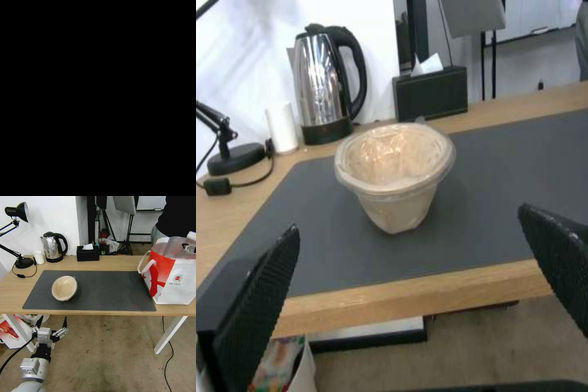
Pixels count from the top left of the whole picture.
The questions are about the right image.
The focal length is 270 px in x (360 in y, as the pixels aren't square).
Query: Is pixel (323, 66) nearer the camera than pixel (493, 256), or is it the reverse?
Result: pixel (493, 256)
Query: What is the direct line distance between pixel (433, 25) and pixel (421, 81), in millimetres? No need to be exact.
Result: 2176 millimetres
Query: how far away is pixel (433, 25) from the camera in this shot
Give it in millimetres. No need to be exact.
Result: 2606 millimetres
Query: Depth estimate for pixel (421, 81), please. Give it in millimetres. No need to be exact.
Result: 715 millimetres
